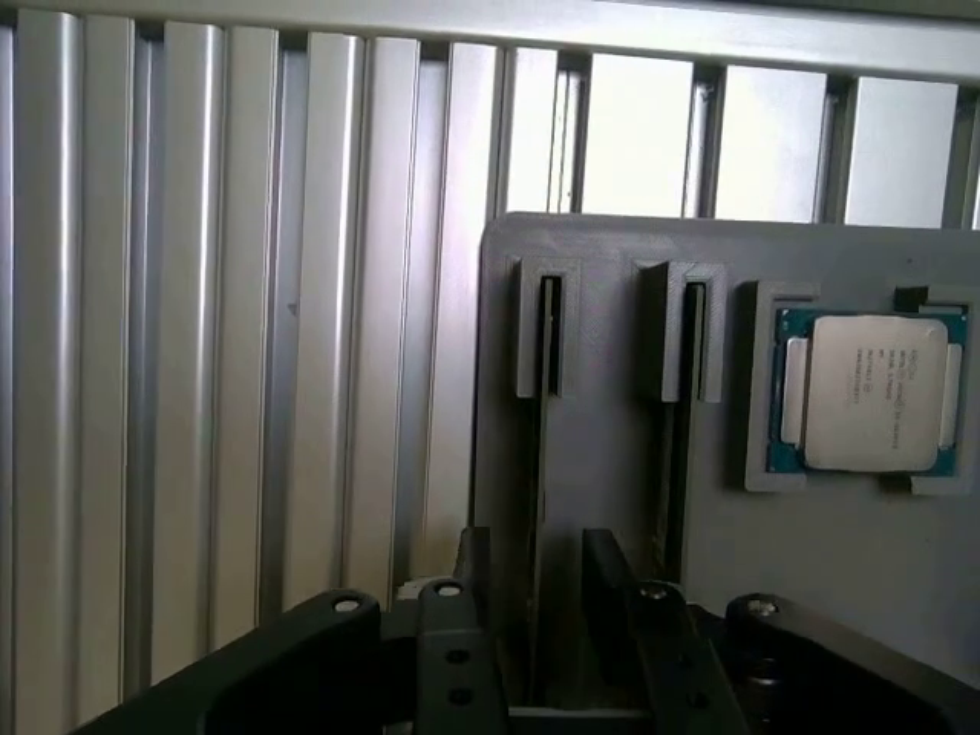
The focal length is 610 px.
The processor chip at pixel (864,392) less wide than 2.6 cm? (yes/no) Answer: no
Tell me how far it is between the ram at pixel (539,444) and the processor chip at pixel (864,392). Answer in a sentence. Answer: Taking depth into account, the ram at pixel (539,444) and the processor chip at pixel (864,392) are 8.8 cm apart.
